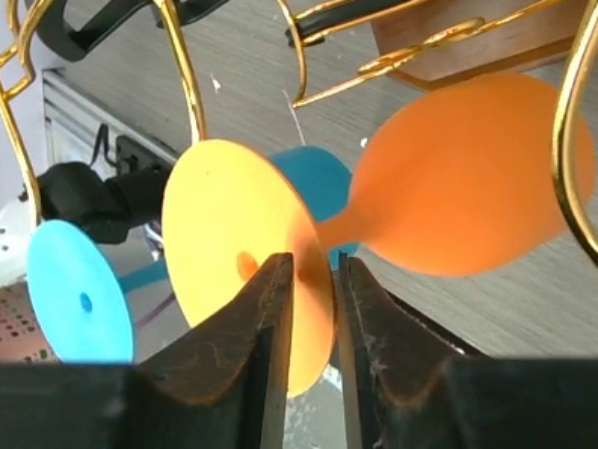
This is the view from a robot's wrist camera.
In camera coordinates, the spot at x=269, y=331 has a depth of 9.4 cm.
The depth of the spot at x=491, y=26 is 35.0 cm.
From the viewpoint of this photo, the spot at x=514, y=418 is 3.3 cm away.
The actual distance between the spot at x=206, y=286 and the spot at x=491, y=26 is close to 26.1 cm.
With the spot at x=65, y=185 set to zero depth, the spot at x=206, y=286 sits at -41.8 cm.
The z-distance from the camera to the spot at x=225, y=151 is 16.2 cm.
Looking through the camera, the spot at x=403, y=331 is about 9.2 cm away.
